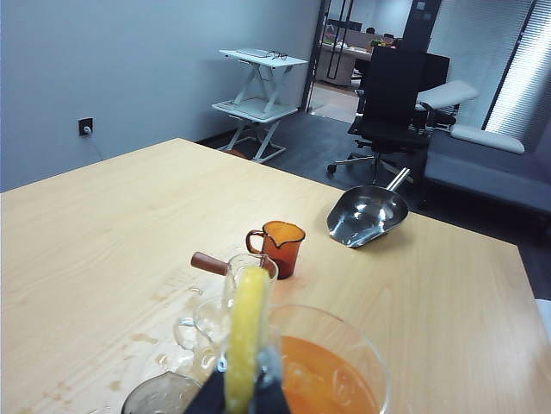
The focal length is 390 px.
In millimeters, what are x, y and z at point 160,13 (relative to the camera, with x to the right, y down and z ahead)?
(-715, -1137, 2299)

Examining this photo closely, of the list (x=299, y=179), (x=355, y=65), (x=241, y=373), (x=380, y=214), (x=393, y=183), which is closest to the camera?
(x=241, y=373)

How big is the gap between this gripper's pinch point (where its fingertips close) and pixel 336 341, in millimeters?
84

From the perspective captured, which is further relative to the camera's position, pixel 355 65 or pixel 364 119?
pixel 355 65

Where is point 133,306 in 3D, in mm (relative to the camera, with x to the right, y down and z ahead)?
(-167, 110, 437)

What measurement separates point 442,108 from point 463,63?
878 millimetres

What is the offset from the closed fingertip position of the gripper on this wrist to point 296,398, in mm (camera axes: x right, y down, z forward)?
(15, 39, 63)

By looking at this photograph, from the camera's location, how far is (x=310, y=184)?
864 millimetres

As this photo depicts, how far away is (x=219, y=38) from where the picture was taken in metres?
2.877

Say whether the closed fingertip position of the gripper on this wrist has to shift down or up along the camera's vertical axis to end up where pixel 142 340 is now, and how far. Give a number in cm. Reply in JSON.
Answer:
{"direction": "down", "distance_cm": 9.6}

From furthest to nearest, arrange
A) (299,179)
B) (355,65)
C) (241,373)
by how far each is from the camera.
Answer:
(355,65), (299,179), (241,373)

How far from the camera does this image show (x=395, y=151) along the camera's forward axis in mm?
2934

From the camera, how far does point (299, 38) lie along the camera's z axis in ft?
13.457

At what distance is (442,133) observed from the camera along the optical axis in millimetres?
3726

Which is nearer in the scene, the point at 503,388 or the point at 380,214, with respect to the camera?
the point at 503,388

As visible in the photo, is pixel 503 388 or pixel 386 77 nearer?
pixel 503 388

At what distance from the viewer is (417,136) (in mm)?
2898

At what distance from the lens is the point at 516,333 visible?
0.518 m

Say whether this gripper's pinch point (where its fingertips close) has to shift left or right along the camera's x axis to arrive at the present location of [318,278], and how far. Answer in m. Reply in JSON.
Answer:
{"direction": "right", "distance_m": 0.060}

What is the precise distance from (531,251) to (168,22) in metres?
2.649

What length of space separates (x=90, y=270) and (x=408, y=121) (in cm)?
282.7

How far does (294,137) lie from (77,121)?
217.4 cm

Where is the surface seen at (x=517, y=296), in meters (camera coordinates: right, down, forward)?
(0.358, 0.134, 0.599)

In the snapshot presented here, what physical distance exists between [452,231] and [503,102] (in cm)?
360.5

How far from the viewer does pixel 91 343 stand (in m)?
0.383

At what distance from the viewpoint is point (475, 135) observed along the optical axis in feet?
11.541

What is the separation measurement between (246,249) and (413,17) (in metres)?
4.611
